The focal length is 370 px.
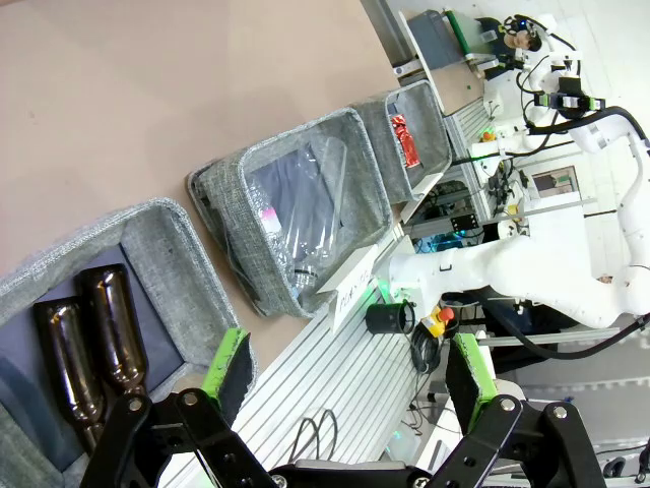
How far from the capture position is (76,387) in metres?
0.278

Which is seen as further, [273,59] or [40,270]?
[273,59]

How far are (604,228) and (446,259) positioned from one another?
270.1 centimetres

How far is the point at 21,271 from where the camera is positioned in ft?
0.658

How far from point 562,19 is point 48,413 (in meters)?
3.411

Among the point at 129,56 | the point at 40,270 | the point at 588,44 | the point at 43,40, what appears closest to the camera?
the point at 40,270

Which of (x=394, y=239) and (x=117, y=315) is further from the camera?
(x=394, y=239)

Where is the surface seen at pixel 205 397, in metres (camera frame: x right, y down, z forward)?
(-0.035, 0.044, 0.099)

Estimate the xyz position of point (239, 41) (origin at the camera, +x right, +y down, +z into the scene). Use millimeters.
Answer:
(-142, -344, 532)

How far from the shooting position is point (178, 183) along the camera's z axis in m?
0.435

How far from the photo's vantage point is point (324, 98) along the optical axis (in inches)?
26.70

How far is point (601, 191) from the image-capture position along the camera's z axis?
2.467 metres

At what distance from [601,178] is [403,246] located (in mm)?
2534

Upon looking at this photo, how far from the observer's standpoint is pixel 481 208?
6.061ft

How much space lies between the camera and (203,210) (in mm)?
447

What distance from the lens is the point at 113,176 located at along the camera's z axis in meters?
0.370

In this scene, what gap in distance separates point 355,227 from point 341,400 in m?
0.422

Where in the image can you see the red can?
(403, 138)
